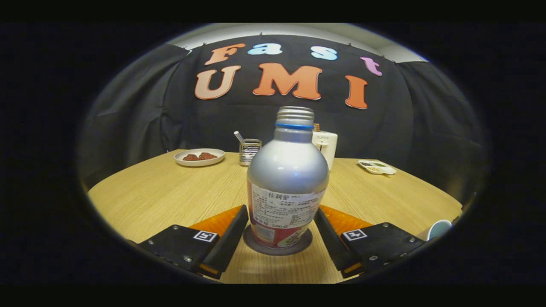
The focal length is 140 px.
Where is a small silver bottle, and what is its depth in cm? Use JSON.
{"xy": [287, 175], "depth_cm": 9.2}
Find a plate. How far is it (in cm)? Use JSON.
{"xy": [211, 162], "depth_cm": 43.6}
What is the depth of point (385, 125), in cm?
64.4
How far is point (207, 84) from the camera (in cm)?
71.8
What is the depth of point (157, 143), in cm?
75.2
